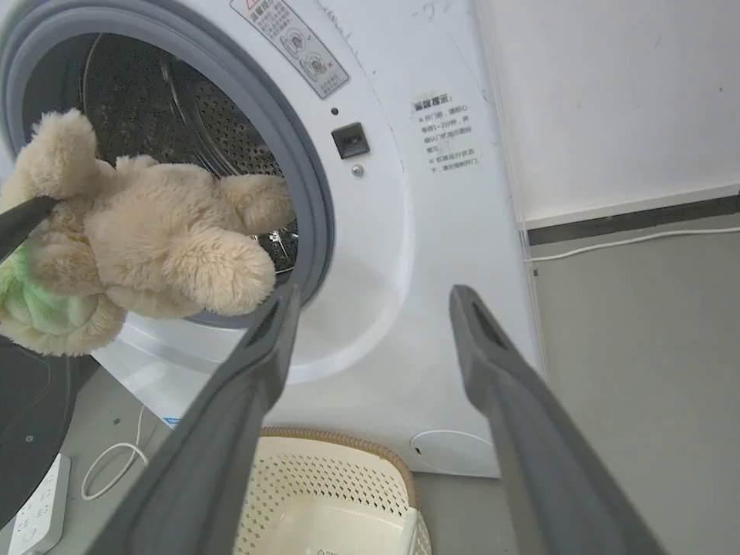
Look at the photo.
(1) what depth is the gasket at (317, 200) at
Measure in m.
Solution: About 0.303 m
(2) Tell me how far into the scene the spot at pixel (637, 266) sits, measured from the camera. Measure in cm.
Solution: About 70.9 cm
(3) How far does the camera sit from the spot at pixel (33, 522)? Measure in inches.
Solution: About 27.0 in
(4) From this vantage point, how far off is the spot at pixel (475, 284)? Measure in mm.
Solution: About 290 mm
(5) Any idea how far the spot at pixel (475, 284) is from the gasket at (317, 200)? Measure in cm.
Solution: About 14.0 cm
